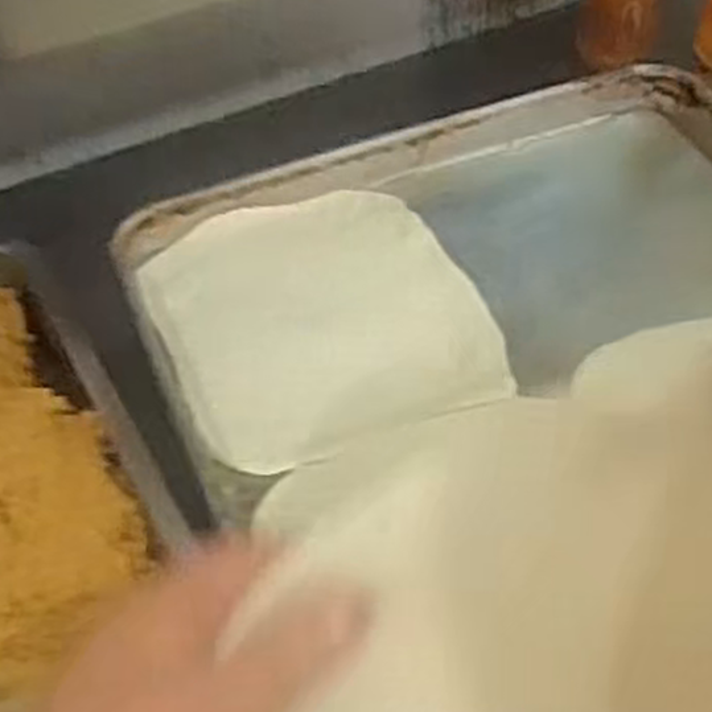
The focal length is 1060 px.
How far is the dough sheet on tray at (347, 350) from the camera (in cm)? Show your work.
Edge pixels: (176, 388), (476, 285)
Physical size ≈ 18.4 cm
Size in pixels = sqrt((476 - 176)^2 + (388 - 285)^2) = 317 px
Distance = focal length * physical size / size in pixels = 1060 * 18.4 / 317 = 61.5 cm
